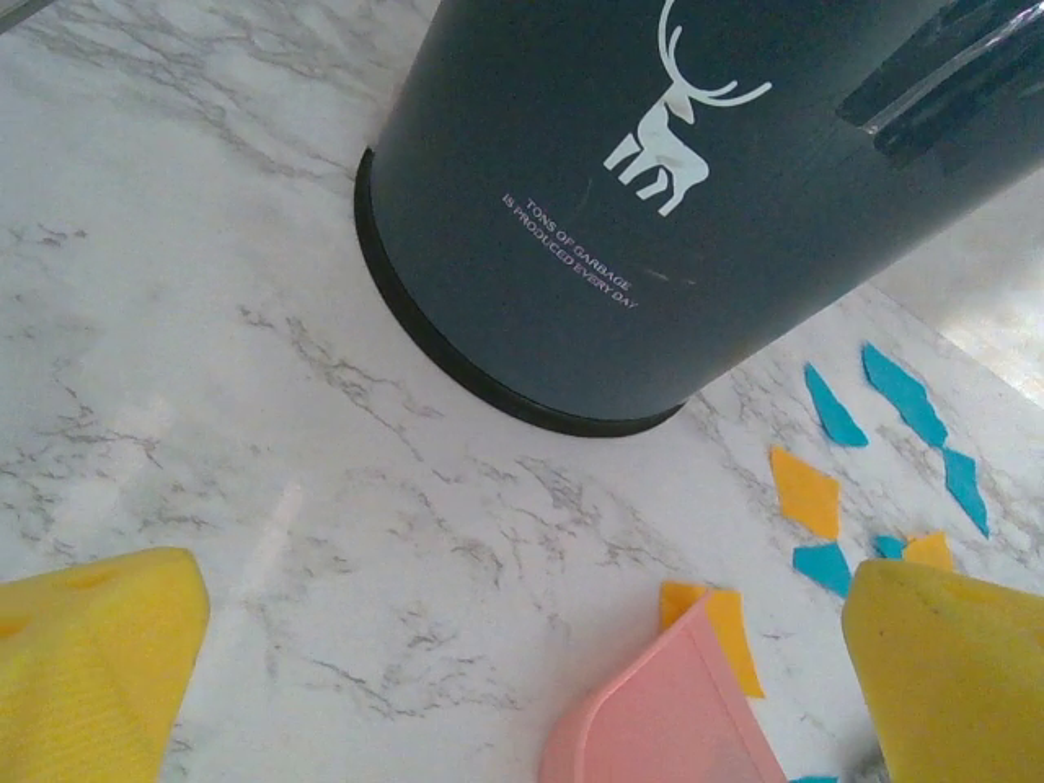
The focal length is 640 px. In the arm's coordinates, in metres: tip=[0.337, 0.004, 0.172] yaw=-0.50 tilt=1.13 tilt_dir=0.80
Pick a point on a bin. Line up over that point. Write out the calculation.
Bin: at (653, 196)
Spot straight below the gripper: (293, 686)
Gap right in the picture ≈ 0.057 m
Gap up in the picture ≈ 0.137 m
Picture right, in the arm's axes = (cos(yaw), sin(yaw)) = (cos(-0.50), sin(-0.50)) = (0.878, -0.479)
Picture up, in the arm's axes = (-sin(yaw), cos(yaw)) = (0.479, 0.878)
Move = gap right × picture right + gap up × picture up = 0.057 × (0.878, -0.479) + 0.137 × (0.479, 0.878) = (0.116, 0.093) m
Target = tip + move = (0.337, 0.004) + (0.116, 0.093) = (0.453, 0.097) m
Distance to move = √(0.116² + 0.093²) = 0.149 m
Lined up to begin with (within 0.02 m)? 0.149 ≥ 0.02, so no
